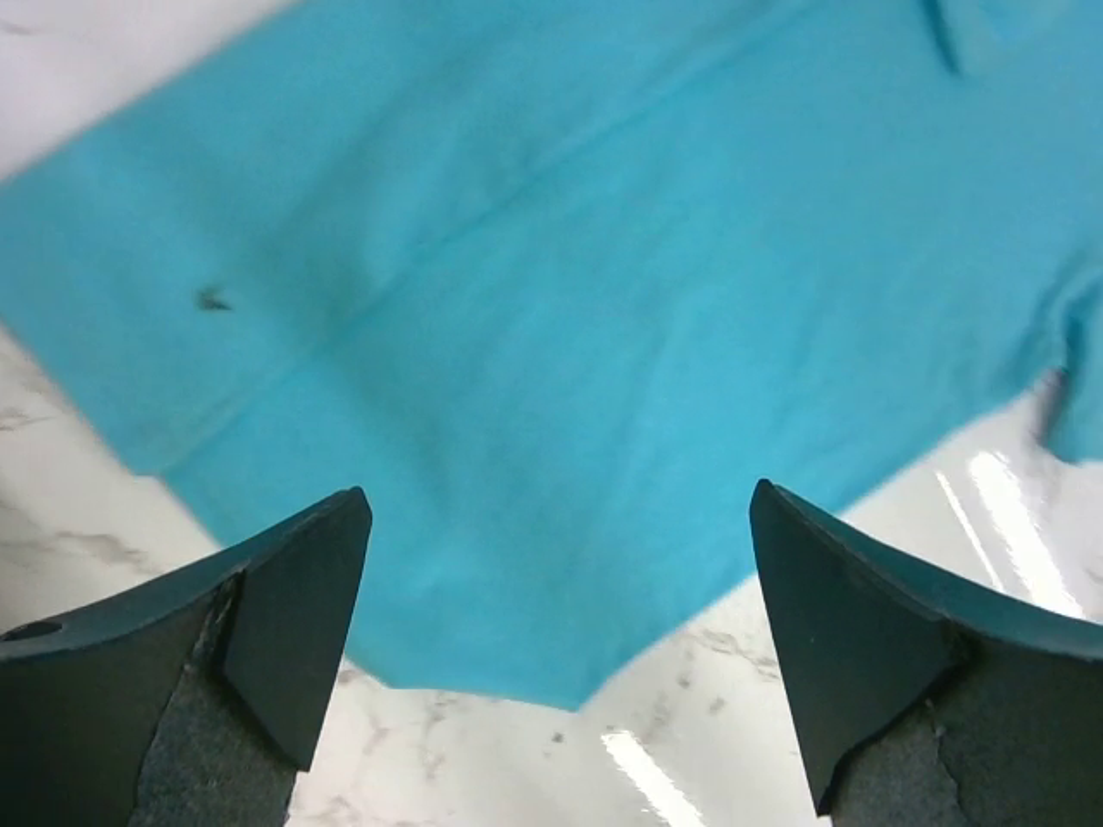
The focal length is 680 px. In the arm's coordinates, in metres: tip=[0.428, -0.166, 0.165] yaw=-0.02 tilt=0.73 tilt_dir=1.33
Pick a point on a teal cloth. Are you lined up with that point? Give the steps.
Teal cloth: at (538, 271)
Going straight down, the gripper lands at: (489, 398)
Gap right in the picture ≈ 0.022 m
Gap up in the picture ≈ 0.054 m
Picture right, in the arm's axes = (cos(yaw), sin(yaw)) = (cos(-0.02), sin(-0.02)) = (1.000, -0.020)
Picture up, in the arm's axes = (-sin(yaw), cos(yaw)) = (0.020, 1.000)
Move = gap right · picture right + gap up · picture up = 0.022 · (1.000, -0.020) + 0.054 · (0.020, 1.000) = (0.023, 0.054) m
Target = tip + move = (0.428, -0.166) + (0.023, 0.054) = (0.451, -0.112) m
Length of the move = √(0.023² + 0.054²) = 0.059 m
Lined up (within 0.02 m)? 0.059 ≥ 0.02, so no
